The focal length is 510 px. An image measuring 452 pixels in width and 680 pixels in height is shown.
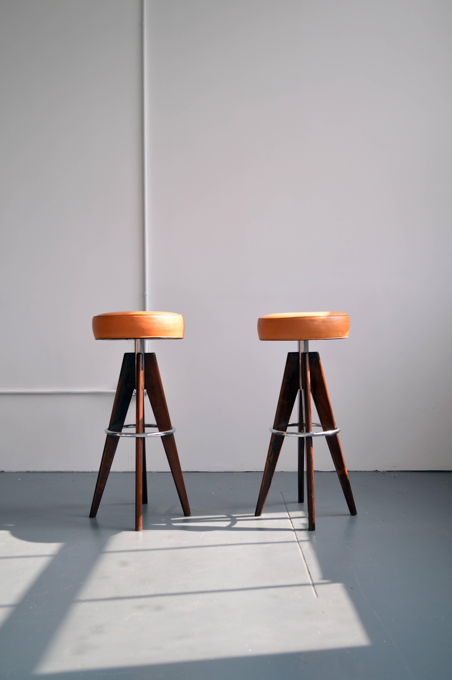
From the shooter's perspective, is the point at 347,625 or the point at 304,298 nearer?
the point at 347,625

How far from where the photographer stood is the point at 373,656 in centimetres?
133

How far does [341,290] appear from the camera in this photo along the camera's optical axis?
3188 millimetres

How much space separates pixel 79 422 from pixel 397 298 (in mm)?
2120

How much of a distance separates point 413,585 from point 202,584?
27.4 inches

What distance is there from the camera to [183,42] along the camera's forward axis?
10.3 ft

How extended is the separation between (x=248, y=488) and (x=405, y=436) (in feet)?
3.50

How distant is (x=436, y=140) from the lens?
3.16 m

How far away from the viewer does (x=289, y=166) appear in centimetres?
316

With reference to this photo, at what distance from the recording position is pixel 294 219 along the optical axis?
3.17 meters

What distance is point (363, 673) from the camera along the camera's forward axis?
126cm

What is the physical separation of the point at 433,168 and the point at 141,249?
1.86m

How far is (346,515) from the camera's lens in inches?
93.5

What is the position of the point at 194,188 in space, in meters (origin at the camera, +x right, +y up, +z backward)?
(-0.19, 0.94, -3.17)

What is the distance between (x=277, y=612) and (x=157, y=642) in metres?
0.37

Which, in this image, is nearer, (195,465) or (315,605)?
(315,605)

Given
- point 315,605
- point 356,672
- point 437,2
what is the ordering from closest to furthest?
point 356,672 → point 315,605 → point 437,2

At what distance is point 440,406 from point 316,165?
1673 mm

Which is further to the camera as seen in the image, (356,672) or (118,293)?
(118,293)

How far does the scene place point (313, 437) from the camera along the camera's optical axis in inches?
103

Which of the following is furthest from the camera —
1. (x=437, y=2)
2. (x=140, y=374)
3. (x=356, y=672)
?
(x=437, y=2)

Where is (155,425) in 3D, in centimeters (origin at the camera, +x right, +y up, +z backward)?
(-35, -42, -253)

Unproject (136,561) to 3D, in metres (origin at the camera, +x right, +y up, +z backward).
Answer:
(-0.33, -0.82, -1.89)
